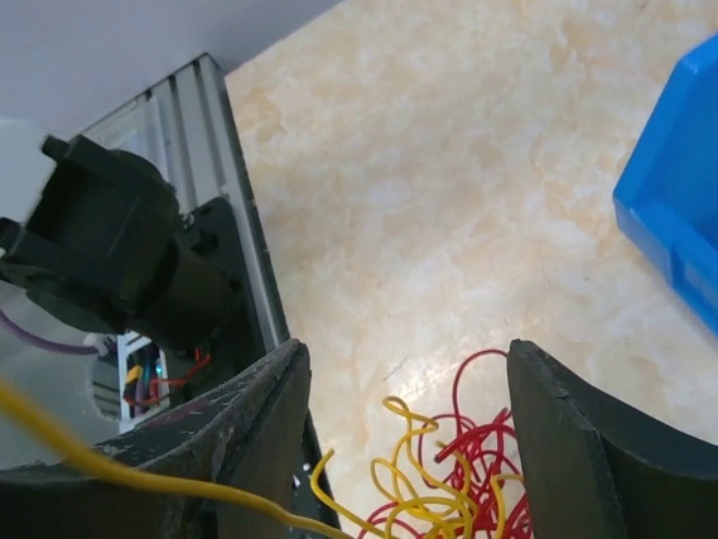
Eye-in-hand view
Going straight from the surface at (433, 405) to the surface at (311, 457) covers 7.9 centimeters.
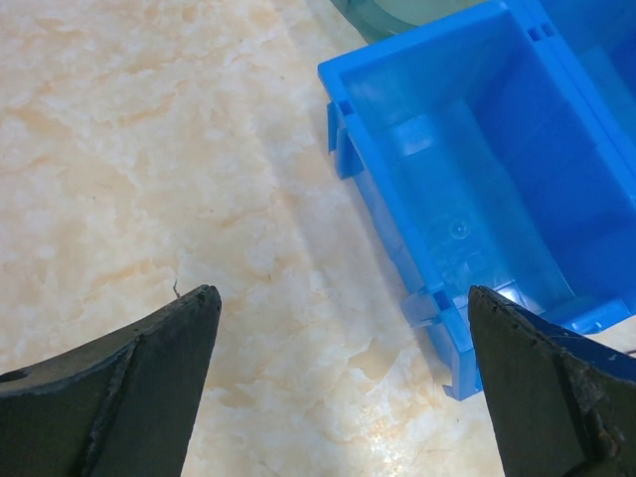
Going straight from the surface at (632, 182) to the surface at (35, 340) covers 45.3 centimeters.
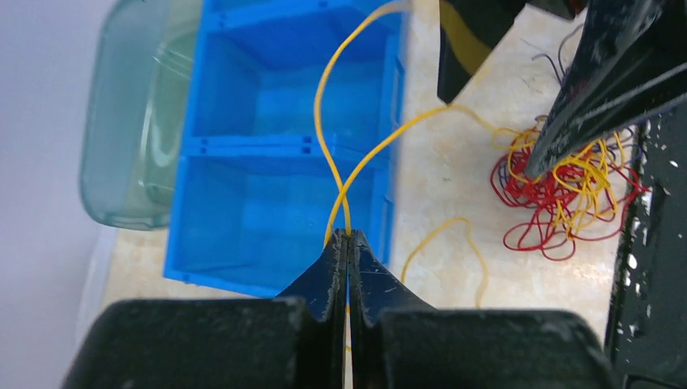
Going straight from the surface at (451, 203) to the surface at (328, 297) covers 33.1 centimeters.
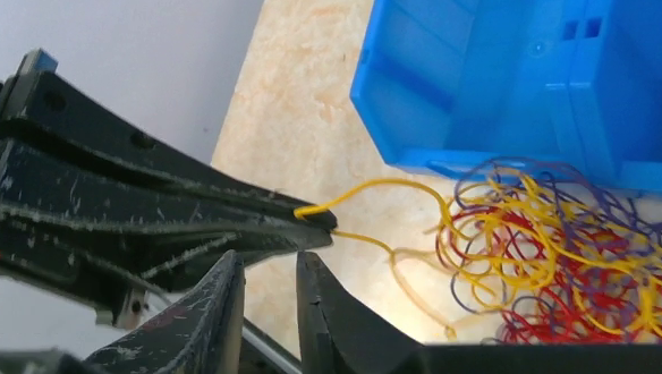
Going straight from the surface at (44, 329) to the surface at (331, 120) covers 48.5 centimeters.
